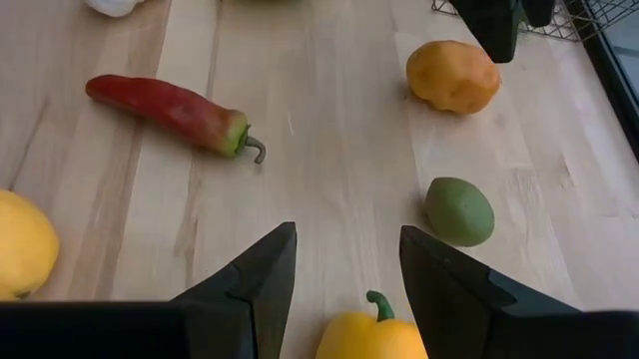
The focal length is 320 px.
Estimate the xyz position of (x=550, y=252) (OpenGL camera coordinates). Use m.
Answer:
(0.214, -0.067, -0.302)

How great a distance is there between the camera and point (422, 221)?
281mm

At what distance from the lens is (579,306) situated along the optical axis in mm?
287

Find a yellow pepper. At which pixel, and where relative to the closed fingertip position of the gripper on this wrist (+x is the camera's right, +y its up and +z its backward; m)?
[372,337], offset (0.016, -0.065, -0.063)

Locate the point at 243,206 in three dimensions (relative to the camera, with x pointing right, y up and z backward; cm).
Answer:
(-6.0, -1.9, -24.7)

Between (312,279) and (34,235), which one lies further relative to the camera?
(312,279)

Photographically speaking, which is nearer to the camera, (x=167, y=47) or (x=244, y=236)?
(x=244, y=236)

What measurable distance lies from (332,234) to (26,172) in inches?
8.63

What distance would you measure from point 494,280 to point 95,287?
230mm

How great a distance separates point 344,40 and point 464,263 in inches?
12.45

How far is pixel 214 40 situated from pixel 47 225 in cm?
20.4

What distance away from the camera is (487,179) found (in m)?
0.318

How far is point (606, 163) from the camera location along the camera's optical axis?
37.1 cm

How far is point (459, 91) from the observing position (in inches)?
11.82

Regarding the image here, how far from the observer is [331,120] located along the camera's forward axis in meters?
0.300

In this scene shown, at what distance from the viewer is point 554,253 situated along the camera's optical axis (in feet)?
0.993

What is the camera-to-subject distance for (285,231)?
0.098 m

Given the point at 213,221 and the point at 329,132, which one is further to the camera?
the point at 329,132
